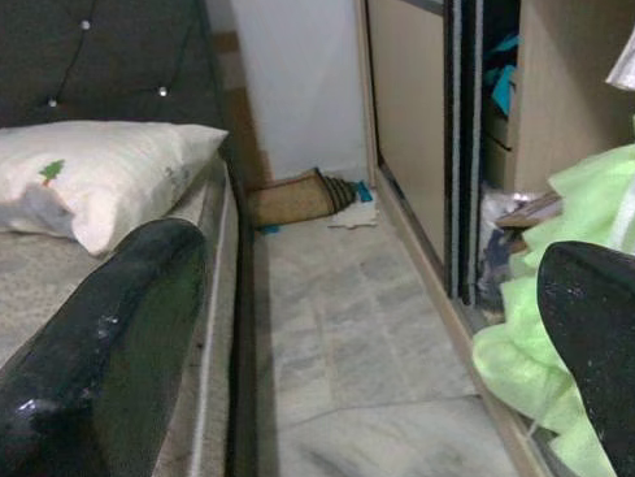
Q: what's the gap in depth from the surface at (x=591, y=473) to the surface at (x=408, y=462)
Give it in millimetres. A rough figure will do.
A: 337 mm
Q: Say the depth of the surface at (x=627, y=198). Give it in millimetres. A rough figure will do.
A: 564 mm
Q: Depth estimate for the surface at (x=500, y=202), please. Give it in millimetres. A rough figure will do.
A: 1034 mm
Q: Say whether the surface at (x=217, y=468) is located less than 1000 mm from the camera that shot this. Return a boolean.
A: True
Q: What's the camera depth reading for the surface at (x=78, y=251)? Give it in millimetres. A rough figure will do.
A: 966 mm
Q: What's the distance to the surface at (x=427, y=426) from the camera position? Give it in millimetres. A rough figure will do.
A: 1001 mm
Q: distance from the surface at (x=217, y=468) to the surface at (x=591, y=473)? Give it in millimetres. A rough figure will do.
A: 438 mm
